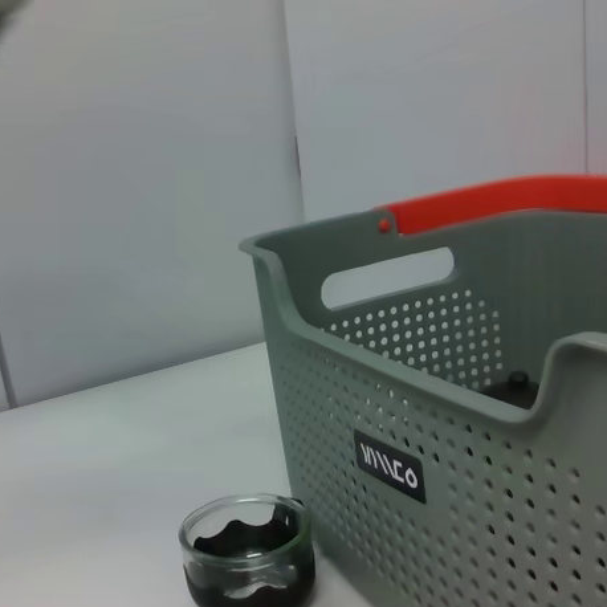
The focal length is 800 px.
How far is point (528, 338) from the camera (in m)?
0.603
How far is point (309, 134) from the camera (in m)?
0.895
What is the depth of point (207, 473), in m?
0.653
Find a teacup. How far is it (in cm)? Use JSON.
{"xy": [248, 561], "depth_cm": 43.9}
